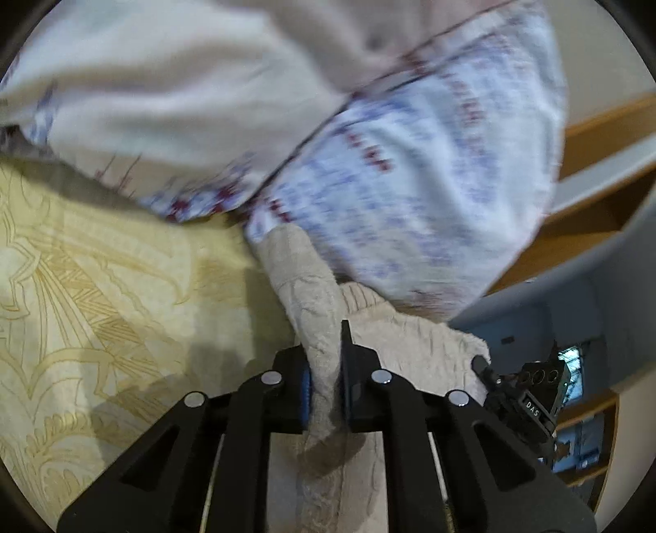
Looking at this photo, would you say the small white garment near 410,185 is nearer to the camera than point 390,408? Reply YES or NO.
NO
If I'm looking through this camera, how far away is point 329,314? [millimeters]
103 mm
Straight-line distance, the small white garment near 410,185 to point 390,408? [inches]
5.3 in
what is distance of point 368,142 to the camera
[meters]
0.138 m
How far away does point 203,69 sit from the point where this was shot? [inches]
2.6 in
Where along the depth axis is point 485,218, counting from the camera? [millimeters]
188 mm
